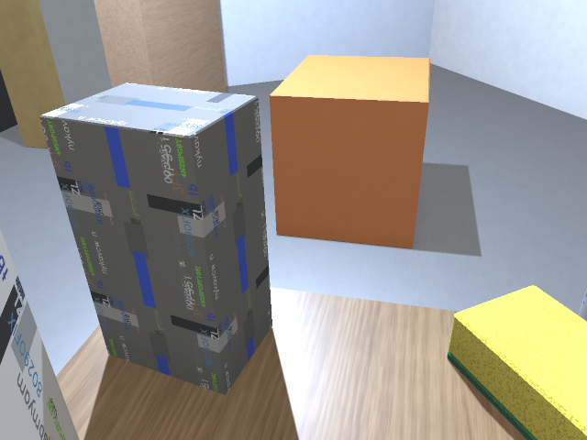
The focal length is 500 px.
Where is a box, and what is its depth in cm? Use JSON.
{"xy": [169, 225], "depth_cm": 25.3}
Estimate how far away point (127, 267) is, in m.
0.284
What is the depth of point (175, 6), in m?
2.245
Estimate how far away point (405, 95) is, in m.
1.457
